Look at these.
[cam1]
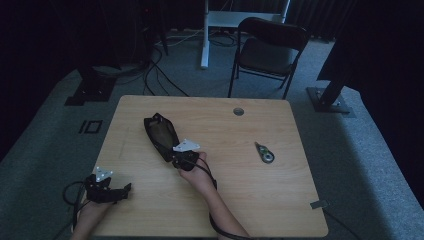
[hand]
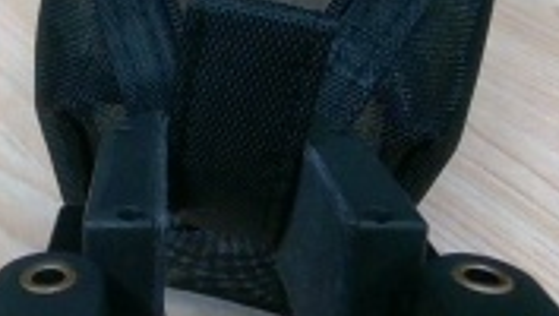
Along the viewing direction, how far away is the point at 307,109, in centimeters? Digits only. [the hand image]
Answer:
8.9
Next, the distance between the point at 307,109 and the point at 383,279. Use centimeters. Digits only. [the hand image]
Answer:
2.3
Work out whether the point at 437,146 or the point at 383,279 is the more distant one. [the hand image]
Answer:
point at 437,146
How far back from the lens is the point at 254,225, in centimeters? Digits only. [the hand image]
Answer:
9.6
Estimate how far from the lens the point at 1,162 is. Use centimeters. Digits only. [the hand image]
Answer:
16.7
